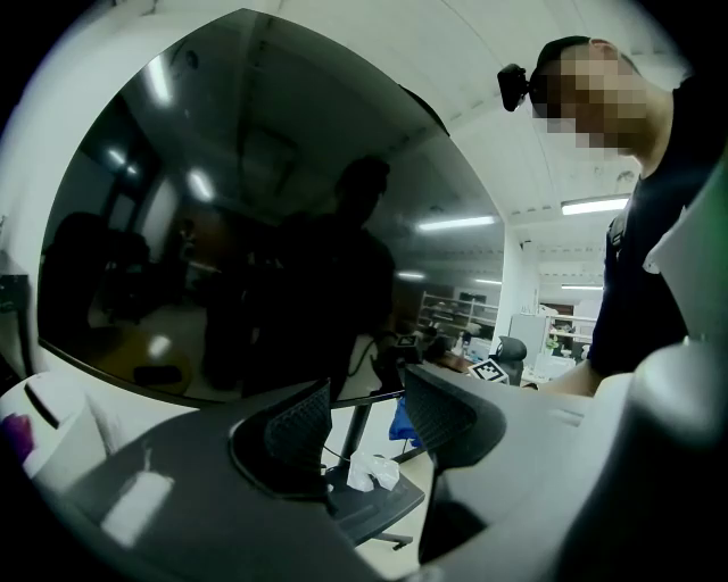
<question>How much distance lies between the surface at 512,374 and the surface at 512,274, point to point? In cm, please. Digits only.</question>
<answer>173.1</answer>
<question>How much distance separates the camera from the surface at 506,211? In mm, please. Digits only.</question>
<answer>1963</answer>
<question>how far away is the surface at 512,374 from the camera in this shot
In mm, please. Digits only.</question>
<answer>943</answer>
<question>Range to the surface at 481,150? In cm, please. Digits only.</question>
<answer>125.9</answer>
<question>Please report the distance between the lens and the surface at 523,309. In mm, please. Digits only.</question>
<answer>2207</answer>
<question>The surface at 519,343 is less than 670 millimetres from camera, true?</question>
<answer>No</answer>
